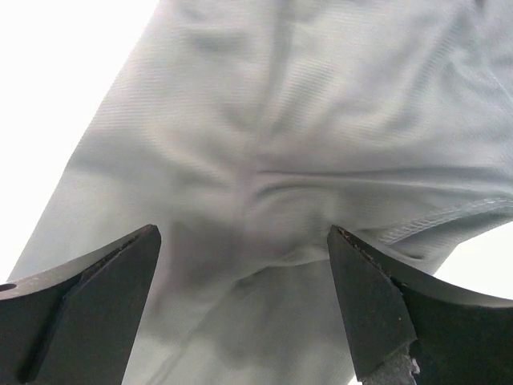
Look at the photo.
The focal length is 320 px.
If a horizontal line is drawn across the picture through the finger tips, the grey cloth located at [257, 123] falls above it.
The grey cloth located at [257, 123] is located 0.05 m from the end effector's fingertips.
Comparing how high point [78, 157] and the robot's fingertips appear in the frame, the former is higher.
